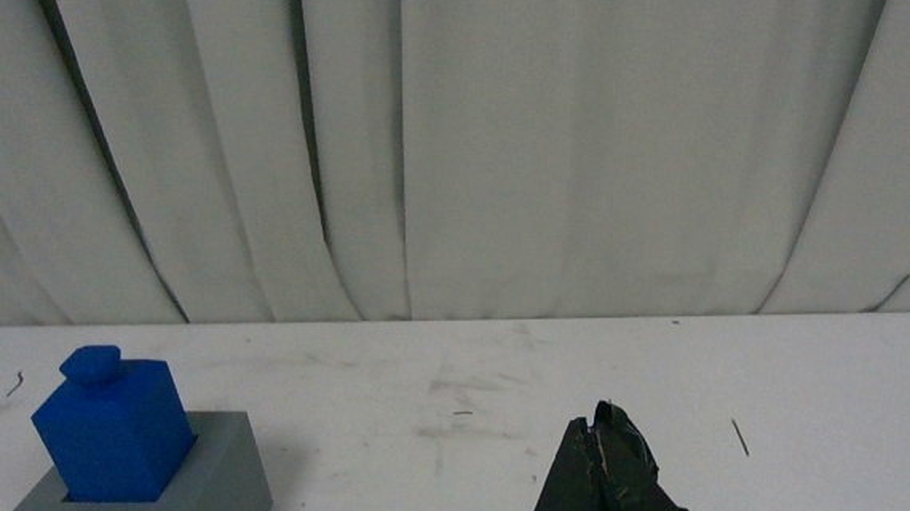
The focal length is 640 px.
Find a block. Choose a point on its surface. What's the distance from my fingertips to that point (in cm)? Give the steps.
Where the fingertips would meet: pixel (561, 433), depth ≈ 10.0 cm
Block: pixel (115, 433), depth ≈ 30.0 cm
Ahead = object depth − fingertip depth = 30.0 − 10.0 = 20.0 cm
Right of the fingertips ≈ -19.6 cm
Down from the fingertips ≈ 4.6 cm
Distance = √(ahead² + right² + down²) = √(20.0² + (-19.6)² + 4.6²) = 28.4 cm
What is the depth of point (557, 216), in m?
0.54
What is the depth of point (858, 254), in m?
0.57
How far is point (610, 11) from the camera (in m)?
0.44
